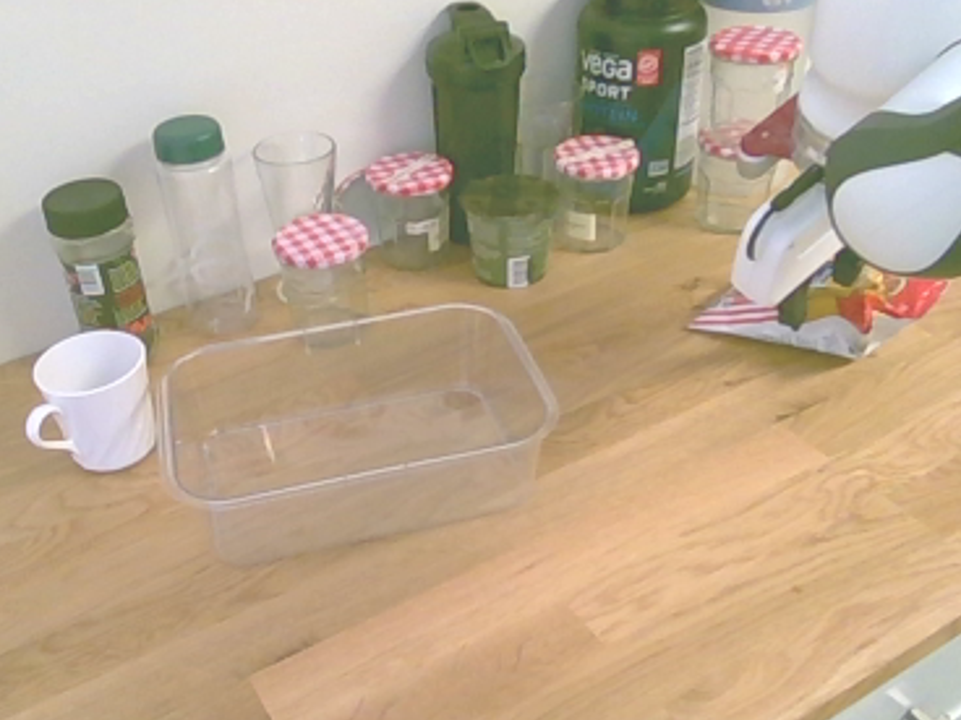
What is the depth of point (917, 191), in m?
0.508
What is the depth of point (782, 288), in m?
0.714
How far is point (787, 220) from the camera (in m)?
0.678
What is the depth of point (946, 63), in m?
0.547
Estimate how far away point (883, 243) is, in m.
0.538
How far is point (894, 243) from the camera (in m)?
0.533
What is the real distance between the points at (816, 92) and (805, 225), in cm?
8.6
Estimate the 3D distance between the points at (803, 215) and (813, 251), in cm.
4.2
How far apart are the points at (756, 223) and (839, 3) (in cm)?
15.3
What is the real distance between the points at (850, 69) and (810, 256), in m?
0.152
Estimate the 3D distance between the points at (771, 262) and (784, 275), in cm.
2.3
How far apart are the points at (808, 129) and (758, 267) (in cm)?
9.5
